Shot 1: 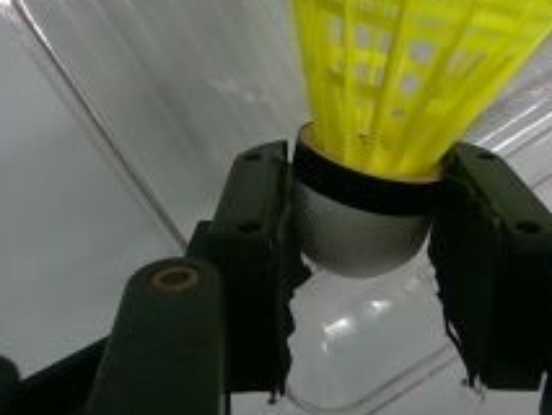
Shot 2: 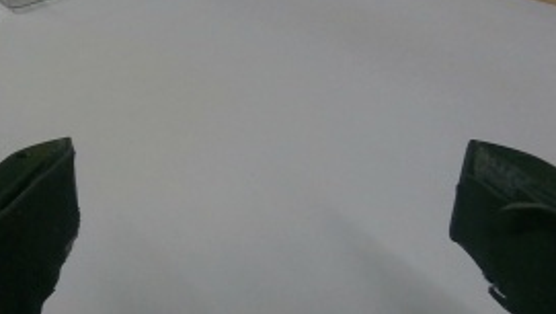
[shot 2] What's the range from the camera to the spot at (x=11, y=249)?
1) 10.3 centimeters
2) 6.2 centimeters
2
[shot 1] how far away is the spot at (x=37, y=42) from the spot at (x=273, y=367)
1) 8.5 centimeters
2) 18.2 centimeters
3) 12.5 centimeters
3
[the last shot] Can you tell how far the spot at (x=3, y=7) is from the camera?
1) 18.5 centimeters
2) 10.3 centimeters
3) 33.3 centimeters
3
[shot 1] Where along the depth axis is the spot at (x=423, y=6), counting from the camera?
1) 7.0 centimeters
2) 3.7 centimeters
1
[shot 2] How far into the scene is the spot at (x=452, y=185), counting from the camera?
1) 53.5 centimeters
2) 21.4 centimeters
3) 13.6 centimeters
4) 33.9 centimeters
2
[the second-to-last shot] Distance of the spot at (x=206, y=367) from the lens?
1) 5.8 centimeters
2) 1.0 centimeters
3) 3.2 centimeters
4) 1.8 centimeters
1
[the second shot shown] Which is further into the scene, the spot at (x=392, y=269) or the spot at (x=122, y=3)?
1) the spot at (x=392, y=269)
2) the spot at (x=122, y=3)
2
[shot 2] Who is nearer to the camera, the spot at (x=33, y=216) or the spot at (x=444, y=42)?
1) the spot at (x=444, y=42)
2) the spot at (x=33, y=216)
2
